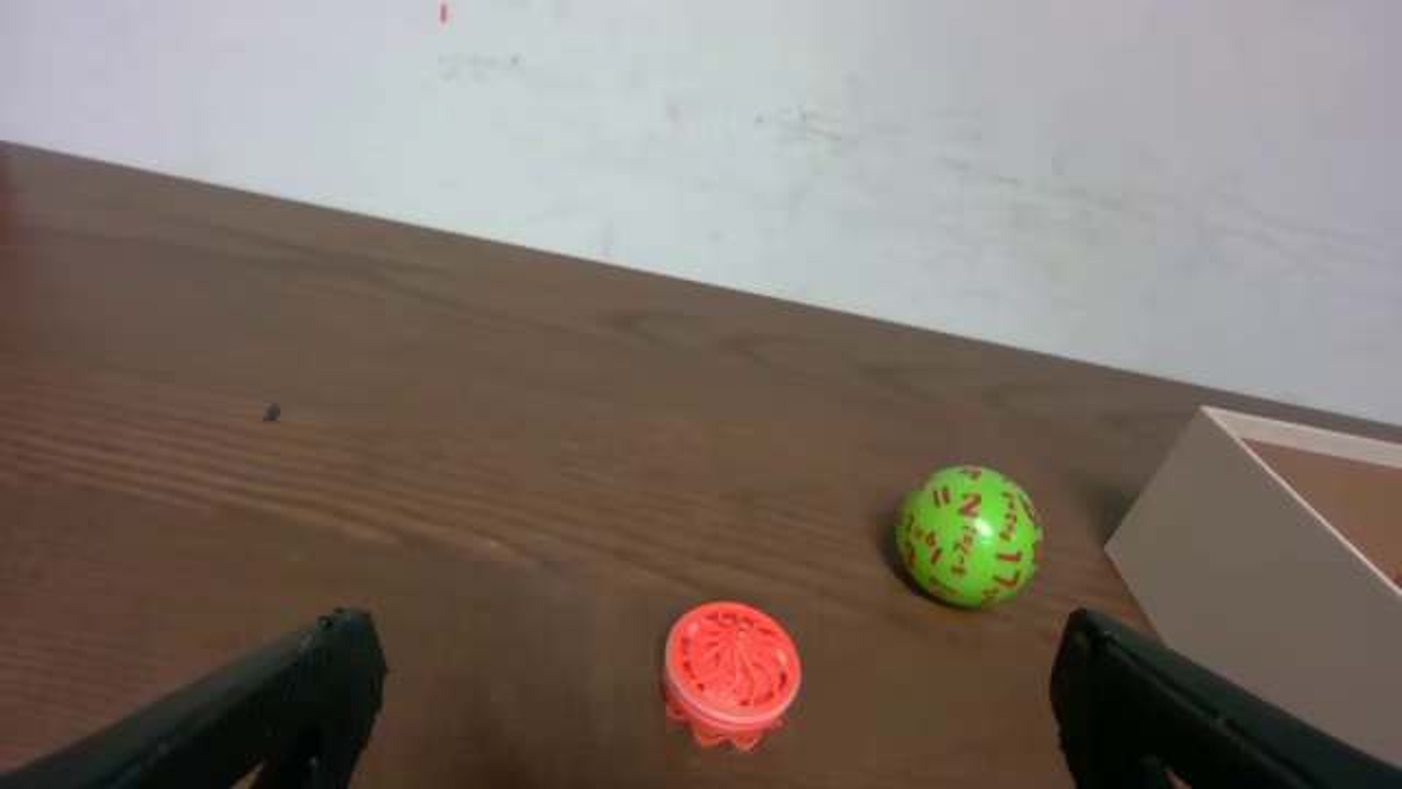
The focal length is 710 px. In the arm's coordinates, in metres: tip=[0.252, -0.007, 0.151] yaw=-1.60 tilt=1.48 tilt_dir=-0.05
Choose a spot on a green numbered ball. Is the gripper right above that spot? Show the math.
Green numbered ball: pixel (971, 524)
Spot straight below the gripper: below the picture
Offset right in the picture: about 0.145 m
Offset up in the picture: about 0.176 m
Picture right, in the arm's axes = (cos(yaw), sin(yaw)) = (cos(-1.60), sin(-1.60)) = (-0.029, -1.000)
Picture up, in the arm's axes = (-sin(yaw), cos(yaw)) = (1.000, -0.029)
Move = offset right * picture right + offset up * picture up = 0.145 * (-0.029, -1.000) + 0.176 * (1.000, -0.029) = (0.172, -0.150) m
Goal = tip + move = (0.252, -0.007) + (0.172, -0.150) = (0.424, -0.157) m
Length of the move = sqrt(0.172^2 + (-0.150)^2) = 0.228 m
Lined up (within 0.02 m)? 0.228 >= 0.02, so no
